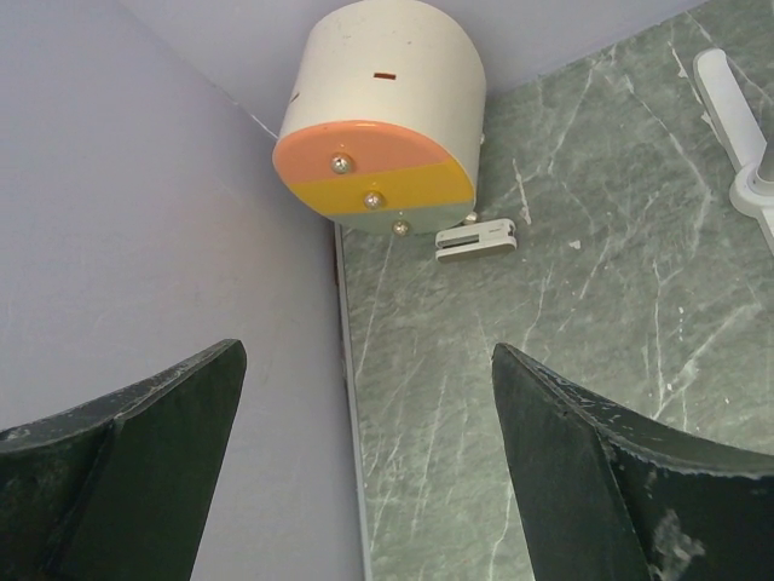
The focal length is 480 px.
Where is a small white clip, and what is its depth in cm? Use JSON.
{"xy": [485, 239], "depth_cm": 60.2}
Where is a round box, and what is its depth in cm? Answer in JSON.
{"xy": [377, 148], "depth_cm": 48.3}
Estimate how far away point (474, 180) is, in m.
0.542
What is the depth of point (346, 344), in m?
0.685
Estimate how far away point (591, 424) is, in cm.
8.9
